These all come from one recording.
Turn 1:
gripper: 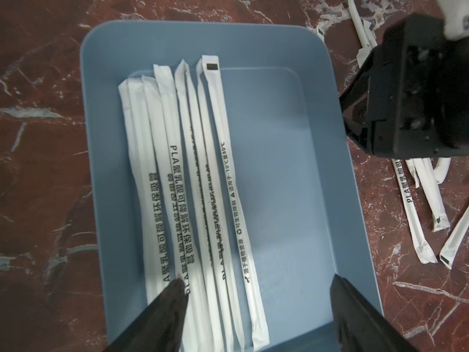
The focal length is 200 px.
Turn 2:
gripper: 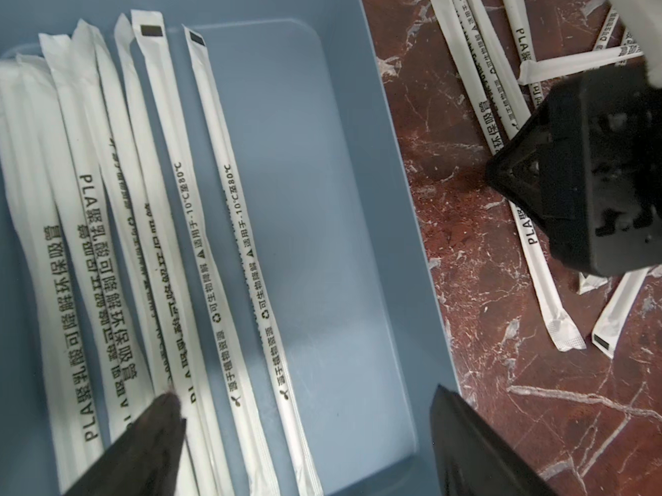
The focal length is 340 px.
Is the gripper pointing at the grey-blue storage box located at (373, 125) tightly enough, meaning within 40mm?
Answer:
no
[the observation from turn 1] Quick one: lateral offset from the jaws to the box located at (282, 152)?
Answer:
23mm to the right
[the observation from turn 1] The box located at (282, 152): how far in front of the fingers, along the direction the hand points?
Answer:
around 118mm
